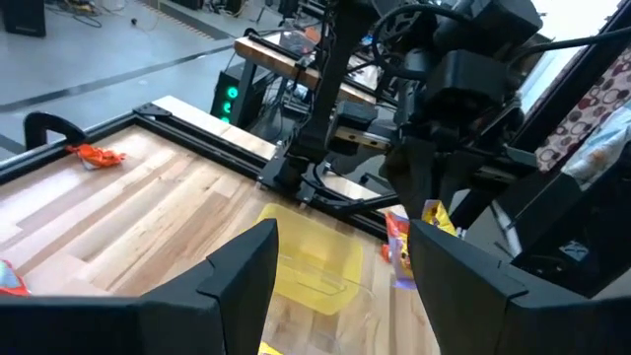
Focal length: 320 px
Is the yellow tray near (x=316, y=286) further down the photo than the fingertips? Yes.
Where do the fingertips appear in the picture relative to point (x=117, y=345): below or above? The fingertips appear above point (x=117, y=345) in the picture.
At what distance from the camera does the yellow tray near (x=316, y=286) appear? The camera is 18 inches from the yellow tray near (x=316, y=286).
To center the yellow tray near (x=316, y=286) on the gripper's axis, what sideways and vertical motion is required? Correction is 0 inches to the left and 9 inches down.
